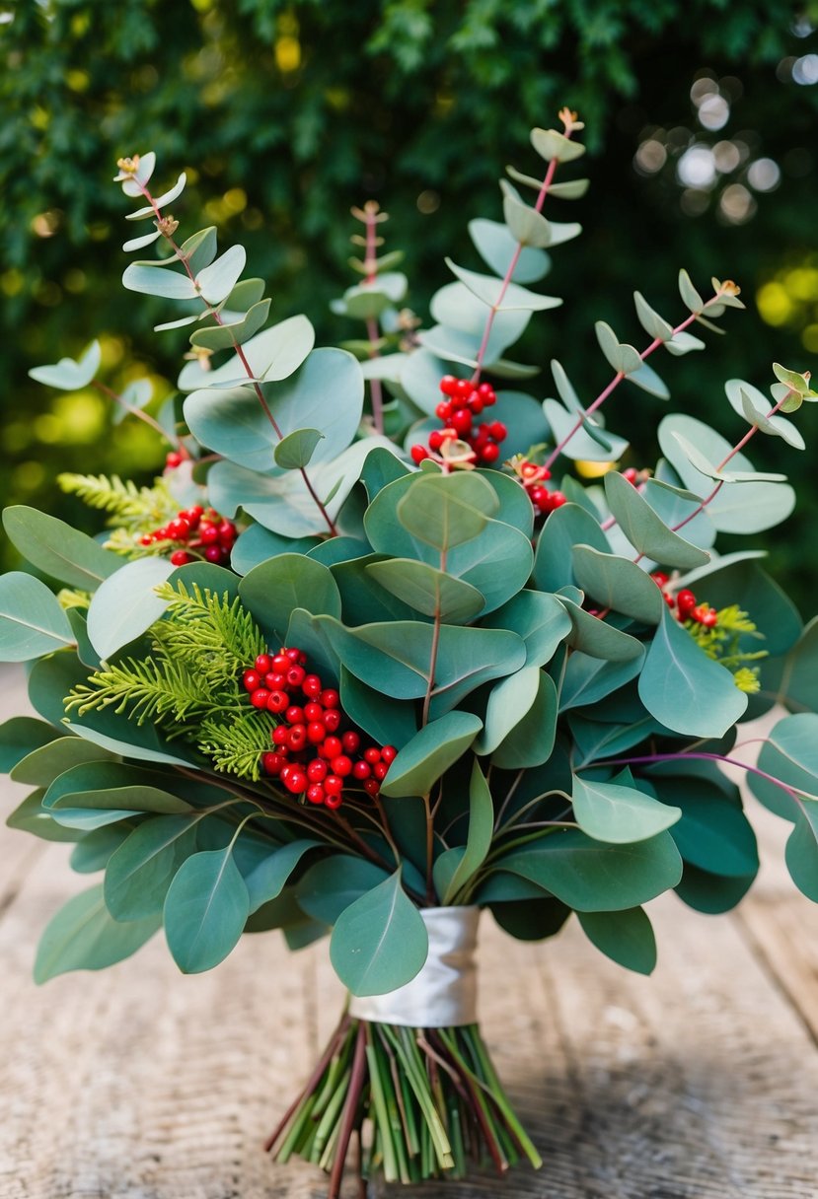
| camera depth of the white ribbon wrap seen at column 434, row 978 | 62.7 centimeters |
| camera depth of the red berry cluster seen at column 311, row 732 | 56.2 centimeters |
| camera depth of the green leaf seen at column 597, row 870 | 57.0 centimeters |
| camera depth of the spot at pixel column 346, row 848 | 62.0 centimeters |
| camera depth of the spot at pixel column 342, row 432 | 59.5 centimeters |
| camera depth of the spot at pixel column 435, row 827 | 61.3 centimeters |
